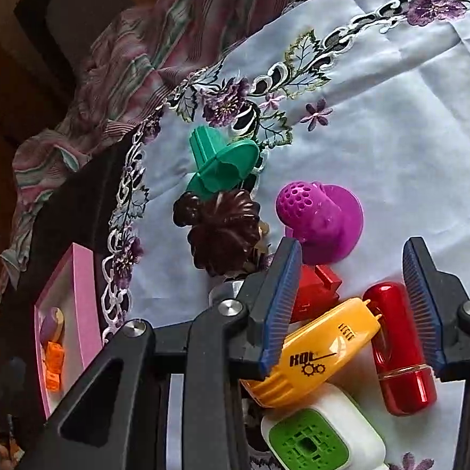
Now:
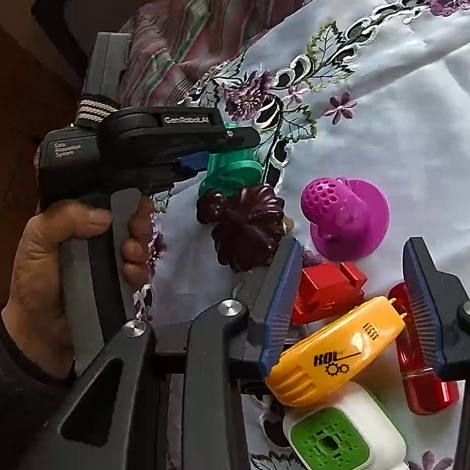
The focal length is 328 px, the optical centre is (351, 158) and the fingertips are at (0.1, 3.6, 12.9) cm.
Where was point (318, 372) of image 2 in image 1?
[294, 373]
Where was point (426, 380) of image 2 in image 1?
[402, 380]
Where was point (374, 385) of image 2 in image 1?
[350, 386]
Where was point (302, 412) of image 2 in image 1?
[279, 414]
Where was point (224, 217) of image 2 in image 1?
[200, 221]
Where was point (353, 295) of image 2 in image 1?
[328, 297]
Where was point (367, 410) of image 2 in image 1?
[344, 411]
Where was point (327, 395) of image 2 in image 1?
[303, 396]
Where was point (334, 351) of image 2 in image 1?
[309, 351]
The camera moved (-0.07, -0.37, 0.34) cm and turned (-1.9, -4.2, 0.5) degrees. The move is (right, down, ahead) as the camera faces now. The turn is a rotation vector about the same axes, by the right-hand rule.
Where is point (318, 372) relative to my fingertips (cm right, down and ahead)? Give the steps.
Same point in image 1: (294, 373)
Lens distortion: large, but it has little effect on this depth
Corrected for the turn = (294, 373) rotated by (1.9, 4.2, -0.5) degrees = (321, 356)
Disparity in y = 356 - 372 = -16 px
Pixels from centre = 356 - 158 = 198 px
Depth = (focal length * move down - pixels from centre * move ahead) / disparity = (328 * (-0.37) - 198 * 0.34) / (-16) = (-121.36 - 67.32) / (-16) = -188.68 / (-16) = 11.8 cm
Right of the camera ≈ -1.4 cm
Down from the camera ≈ 9.2 cm
Offset = (right, down, depth) - fingertips = (-1.4, 9.2, 11.8) - (0.1, 3.6, 12.9) = (-1.5, 5.6, -1.1) cm
If I closed now, would that point be between the fingertips? no
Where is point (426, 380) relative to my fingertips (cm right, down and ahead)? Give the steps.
Same point in image 1: (402, 380)
Lens distortion: too large to triangulate
Depth by eye ≈ 12.3 cm
Right of the camera ≈ 3.5 cm
Down from the camera ≈ 10.3 cm
Offset = (right, down, depth) - fingertips = (3.5, 10.3, 12.3) - (0.1, 3.6, 12.9) = (3.4, 6.7, -0.6) cm
If I closed now, would that point be between the fingertips? no
